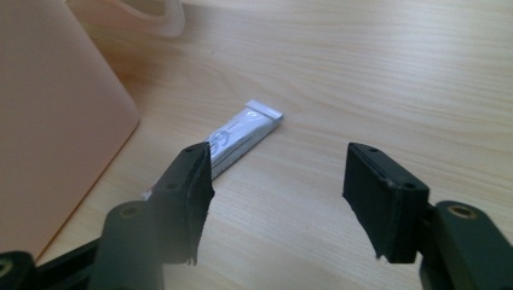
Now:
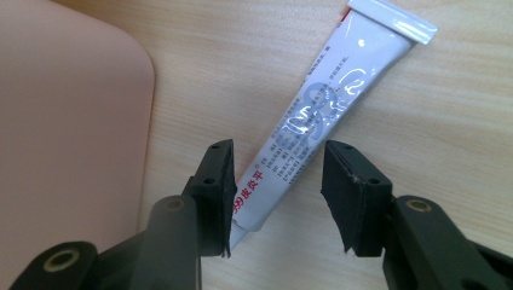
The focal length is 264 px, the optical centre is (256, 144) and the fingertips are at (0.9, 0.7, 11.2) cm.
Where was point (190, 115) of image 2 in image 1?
[147, 150]
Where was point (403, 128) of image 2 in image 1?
[272, 169]
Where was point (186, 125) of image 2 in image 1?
[142, 156]
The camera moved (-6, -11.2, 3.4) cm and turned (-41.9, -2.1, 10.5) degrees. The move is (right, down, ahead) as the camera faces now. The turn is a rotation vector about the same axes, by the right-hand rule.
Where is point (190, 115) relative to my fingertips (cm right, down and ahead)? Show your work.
Same point in image 1: (147, 150)
Lens distortion: small
Without the rotation = (147, 150) rotated by (41.9, 2.1, -10.5) degrees = (113, -50)
Parallax in y = -50 - 115 = -165 px
Pixels from centre = -50 - 144 = -194 px
Depth = (focal length · move down - pixels from centre · move ahead) / parallax = (264 · (-11.2) - (-194) · 3.4) / (-165) = (-2956.8 - (-659.6)) / (-165) = -2297.2 / (-165) = 13.9 cm
Right of the camera = (x - centre x) · depth / focal length = (190 - 256) · 13.9 / 264 = -3.5 cm
Down from the camera = (y - centre y) · depth / focal length = (115 - 144) · 13.9 / 264 = -1.5 cm
Offset = (right, down, depth) - fingertips = (-3.5, -1.5, 13.9) - (0.9, 0.7, 11.2) = (-4.4, -2.2, 2.7) cm
Between the fingers? no
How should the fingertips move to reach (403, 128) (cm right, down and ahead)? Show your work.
Same point in image 1: (272, 169)
Lens distortion: small
Without the rotation = (272, 169) rotated by (41.9, 2.1, -10.5) degrees = (271, -56)
Parallax in y = -56 - 128 = -184 px
Pixels from centre = -56 - 144 = -200 px
Depth = (focal length · move down - pixels from centre · move ahead) / parallax = (264 · (-11.2) - (-200) · 3.4) / (-184) = (-2956.8 - (-680)) / (-184) = -2276.8 / (-184) = 12.4 cm
Right of the camera = (x - centre x) · depth / focal length = (403 - 256) · 12.4 / 264 = 6.9 cm
Down from the camera = (y - centre y) · depth / focal length = (128 - 144) · 12.4 / 264 = -0.8 cm
Offset = (right, down, depth) - fingertips = (6.9, -0.8, 12.4) - (0.9, 0.7, 11.2) = (6.0, -1.5, 1.2) cm
Between the fingers? no
